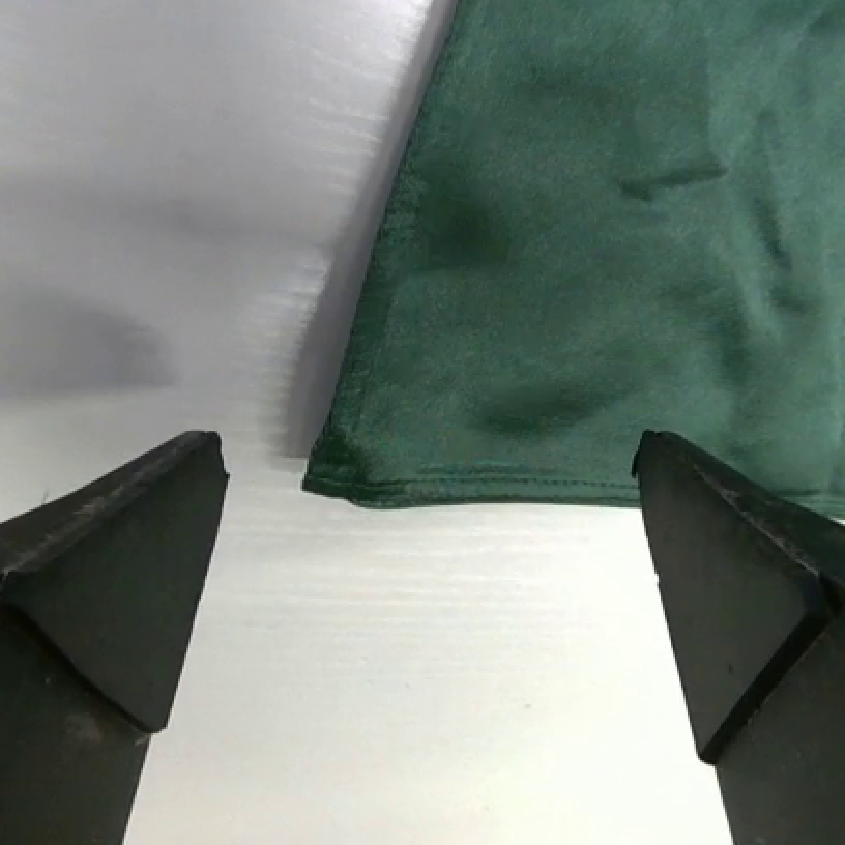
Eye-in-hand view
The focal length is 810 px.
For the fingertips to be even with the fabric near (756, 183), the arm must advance 7 centimeters.
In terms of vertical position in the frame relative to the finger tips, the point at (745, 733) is further down.
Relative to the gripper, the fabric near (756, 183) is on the right.
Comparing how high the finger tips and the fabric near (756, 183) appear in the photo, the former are lower.
